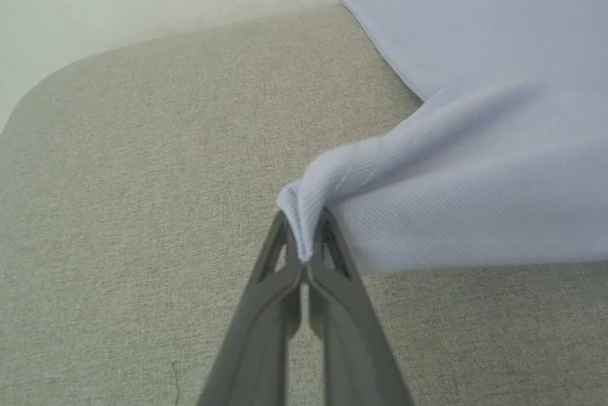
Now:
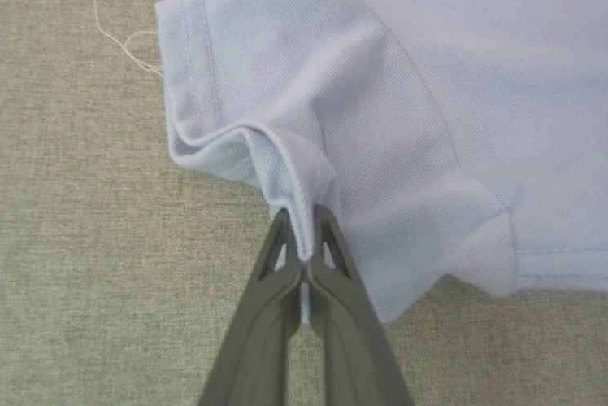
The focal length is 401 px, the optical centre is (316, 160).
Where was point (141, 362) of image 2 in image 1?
out of view
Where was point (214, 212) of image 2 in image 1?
out of view
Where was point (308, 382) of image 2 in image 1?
out of view
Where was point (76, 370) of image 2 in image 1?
out of view
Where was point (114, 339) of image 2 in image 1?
out of view
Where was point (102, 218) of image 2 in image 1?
out of view
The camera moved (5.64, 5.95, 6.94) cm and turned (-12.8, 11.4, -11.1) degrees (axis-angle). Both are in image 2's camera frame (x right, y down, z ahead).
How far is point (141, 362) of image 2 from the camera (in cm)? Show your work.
In image 1: out of view, so can't triangulate
Depth ≈ 12.7 cm
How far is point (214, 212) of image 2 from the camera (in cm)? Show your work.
In image 1: out of view, so can't triangulate
Depth ≈ 14.2 cm
